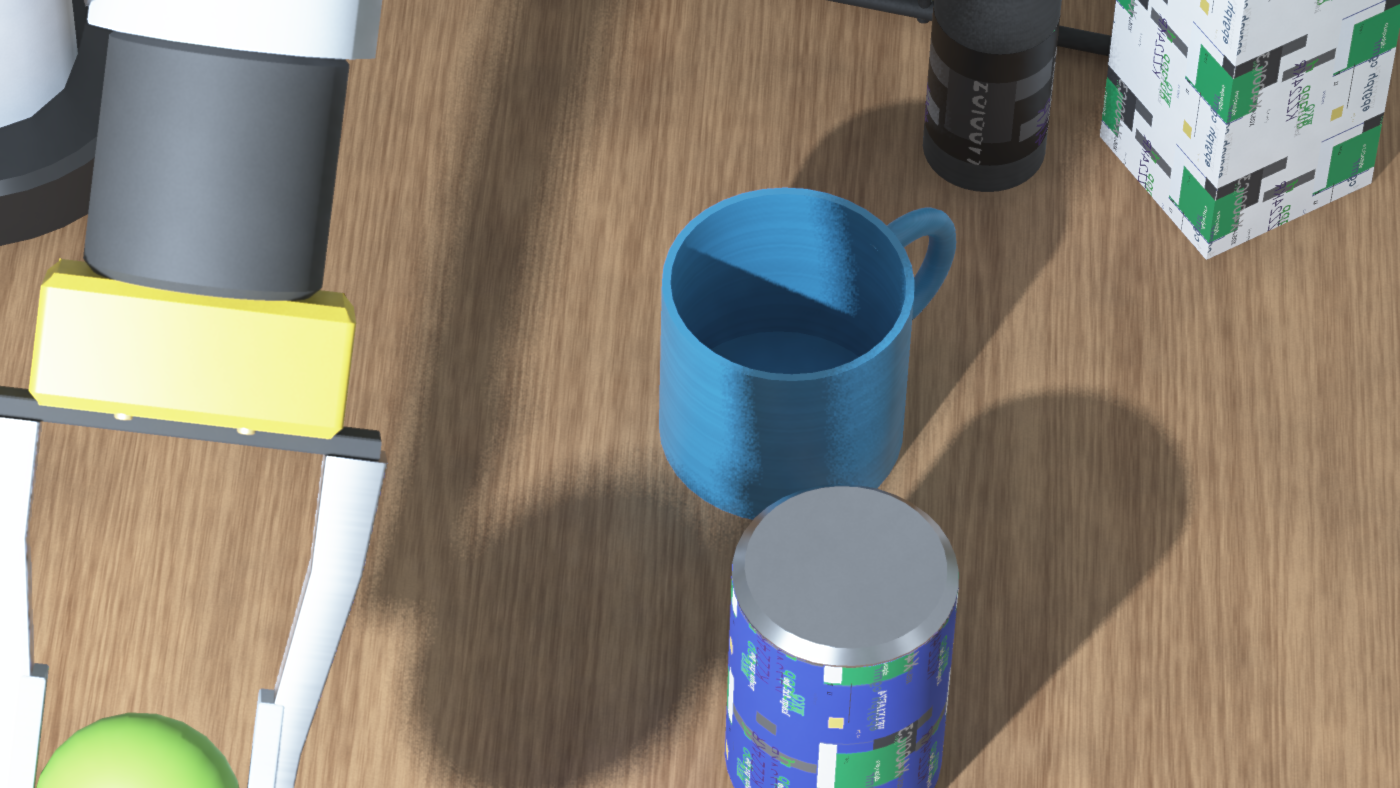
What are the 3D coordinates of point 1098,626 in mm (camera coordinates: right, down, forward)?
(139, 81, 1781)

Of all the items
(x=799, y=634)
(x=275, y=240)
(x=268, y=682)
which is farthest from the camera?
(x=268, y=682)

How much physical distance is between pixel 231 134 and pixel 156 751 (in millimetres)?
174

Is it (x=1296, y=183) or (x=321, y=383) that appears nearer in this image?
(x=321, y=383)

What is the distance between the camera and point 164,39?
1.39m

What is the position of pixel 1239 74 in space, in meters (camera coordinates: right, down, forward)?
(0.191, -0.113, 1.810)

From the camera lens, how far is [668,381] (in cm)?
179.0

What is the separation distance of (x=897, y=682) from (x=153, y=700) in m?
0.27

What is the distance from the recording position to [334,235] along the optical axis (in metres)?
1.89

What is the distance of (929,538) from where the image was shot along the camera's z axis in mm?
1665

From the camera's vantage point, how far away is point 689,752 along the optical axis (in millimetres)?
1744

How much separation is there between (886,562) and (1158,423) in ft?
0.70

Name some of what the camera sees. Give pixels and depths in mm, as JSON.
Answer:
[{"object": "mug", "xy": [790, 317], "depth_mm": 1850}]

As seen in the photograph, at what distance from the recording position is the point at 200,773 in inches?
55.78

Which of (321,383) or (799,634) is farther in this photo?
(799,634)

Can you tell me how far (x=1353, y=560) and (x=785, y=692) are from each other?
25.1 centimetres

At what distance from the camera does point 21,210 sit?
1.86 meters

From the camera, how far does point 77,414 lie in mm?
1413
